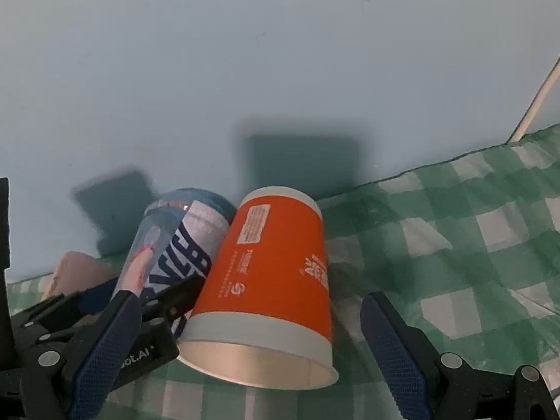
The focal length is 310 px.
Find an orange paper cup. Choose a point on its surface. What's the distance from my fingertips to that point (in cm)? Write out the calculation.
Where the fingertips would meet: pixel (254, 299), depth ~ 12.9 cm
Orange paper cup: pixel (278, 284), depth ~ 13.8 cm
Forward = object depth - fingertip depth = 13.8 - 12.9 = 0.9 cm
Right of the fingertips ~ 1.1 cm
Down from the fingertips ~ -0.5 cm
Straight-line distance = sqrt(forward**2 + right**2 + down**2) = sqrt(0.9**2 + 1.1**2 + (-0.5)**2) = 1.5 cm
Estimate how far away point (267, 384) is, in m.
0.174
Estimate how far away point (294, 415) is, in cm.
16.0
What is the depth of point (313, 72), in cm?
17.0
